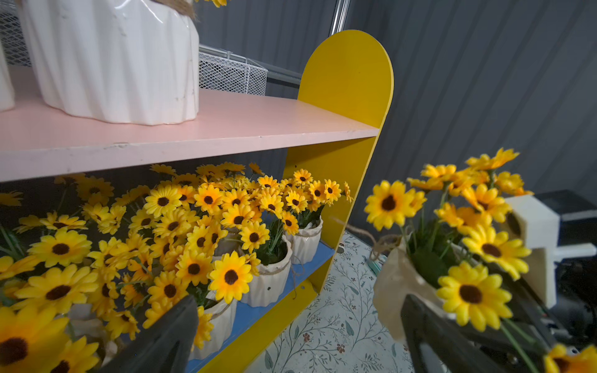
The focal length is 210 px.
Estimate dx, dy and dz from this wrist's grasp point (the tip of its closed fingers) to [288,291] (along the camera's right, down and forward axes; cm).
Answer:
(-1.8, 12.1, 26.7)

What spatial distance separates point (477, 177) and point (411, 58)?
0.610 meters

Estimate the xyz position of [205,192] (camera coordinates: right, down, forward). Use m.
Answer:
(-0.115, 0.007, 0.258)

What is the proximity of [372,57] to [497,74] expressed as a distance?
1.353 ft

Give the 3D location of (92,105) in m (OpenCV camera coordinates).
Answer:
(-0.118, -0.043, 0.119)

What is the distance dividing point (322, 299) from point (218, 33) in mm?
640

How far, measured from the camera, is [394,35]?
638 millimetres

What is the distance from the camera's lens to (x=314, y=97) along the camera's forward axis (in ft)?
1.455

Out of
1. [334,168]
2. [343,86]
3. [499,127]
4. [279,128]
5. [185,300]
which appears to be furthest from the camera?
[499,127]

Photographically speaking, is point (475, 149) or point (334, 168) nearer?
point (334, 168)

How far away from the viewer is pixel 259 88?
460mm

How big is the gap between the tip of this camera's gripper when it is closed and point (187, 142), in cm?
10.9

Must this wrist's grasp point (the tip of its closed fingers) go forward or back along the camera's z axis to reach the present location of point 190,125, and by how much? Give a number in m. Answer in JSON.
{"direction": "forward", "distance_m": 0.058}

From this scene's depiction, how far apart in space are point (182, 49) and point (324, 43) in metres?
0.345

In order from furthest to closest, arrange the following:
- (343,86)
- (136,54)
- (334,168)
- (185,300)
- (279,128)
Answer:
(334,168)
(343,86)
(279,128)
(136,54)
(185,300)

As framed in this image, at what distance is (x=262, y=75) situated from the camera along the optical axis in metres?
0.451

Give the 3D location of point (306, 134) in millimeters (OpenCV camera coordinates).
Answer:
(8, -49, 214)

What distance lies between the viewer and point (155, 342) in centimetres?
6.9

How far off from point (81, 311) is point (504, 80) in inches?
33.22

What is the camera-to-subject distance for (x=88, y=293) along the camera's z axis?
174 mm

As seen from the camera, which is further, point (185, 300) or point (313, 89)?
point (313, 89)

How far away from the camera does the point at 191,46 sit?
0.141m

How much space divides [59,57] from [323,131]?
0.669 ft

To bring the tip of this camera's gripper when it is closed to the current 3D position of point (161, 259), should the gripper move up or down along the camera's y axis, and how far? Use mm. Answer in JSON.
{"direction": "down", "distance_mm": 25}

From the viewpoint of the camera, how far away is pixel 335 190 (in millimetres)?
347

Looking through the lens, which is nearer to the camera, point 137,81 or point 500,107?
point 137,81

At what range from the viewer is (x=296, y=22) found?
24.07 inches
